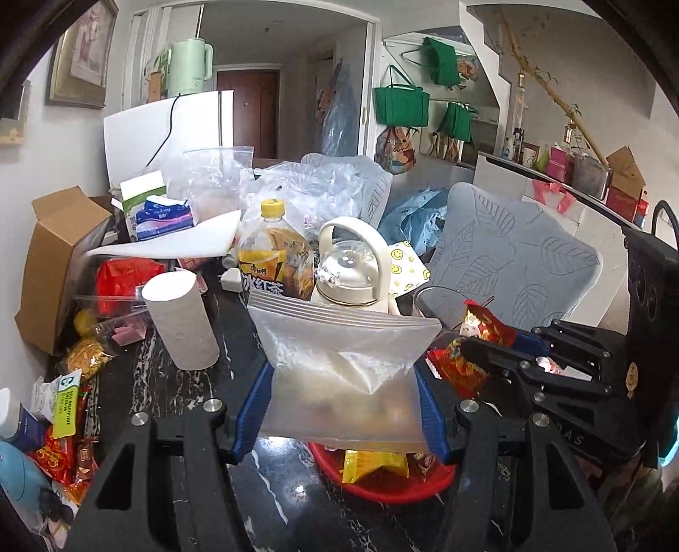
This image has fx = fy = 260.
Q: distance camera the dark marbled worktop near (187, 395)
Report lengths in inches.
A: The depth is 11.2 inches.
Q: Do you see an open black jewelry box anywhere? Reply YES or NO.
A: NO
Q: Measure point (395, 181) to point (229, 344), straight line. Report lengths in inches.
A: My estimate is 77.8 inches.
